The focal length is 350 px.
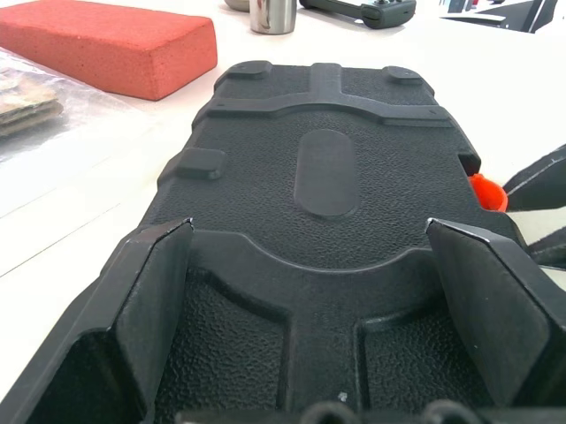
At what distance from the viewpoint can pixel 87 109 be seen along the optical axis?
0.932 feet

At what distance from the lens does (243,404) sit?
71 mm

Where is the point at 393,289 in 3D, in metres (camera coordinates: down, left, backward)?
(0.019, -0.028, -0.089)

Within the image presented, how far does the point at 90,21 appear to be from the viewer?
0.317 metres

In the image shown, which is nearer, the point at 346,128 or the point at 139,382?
the point at 139,382

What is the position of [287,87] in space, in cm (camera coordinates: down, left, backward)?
(-7.2, -0.3, -19.8)

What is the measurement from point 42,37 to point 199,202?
306 millimetres

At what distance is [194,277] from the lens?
9.3 cm

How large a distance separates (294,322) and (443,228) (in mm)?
45

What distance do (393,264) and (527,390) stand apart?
41 millimetres

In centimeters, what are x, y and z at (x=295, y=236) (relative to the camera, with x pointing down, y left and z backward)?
(0.7, -0.4, -11.0)

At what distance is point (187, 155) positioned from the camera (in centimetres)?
14.4

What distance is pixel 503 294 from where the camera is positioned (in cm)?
6.7

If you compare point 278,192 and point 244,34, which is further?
point 244,34

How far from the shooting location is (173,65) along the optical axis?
0.319 m

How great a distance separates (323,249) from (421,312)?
0.033 metres

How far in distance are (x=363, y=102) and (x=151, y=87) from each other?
0.210m

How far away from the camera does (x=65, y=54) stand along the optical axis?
0.313 m

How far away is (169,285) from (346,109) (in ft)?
0.429

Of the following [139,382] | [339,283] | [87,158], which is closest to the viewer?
[139,382]

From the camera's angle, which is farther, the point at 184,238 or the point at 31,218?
the point at 31,218

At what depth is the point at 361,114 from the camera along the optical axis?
0.171m

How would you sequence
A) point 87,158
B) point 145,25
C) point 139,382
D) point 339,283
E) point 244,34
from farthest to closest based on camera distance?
point 244,34 → point 145,25 → point 87,158 → point 339,283 → point 139,382
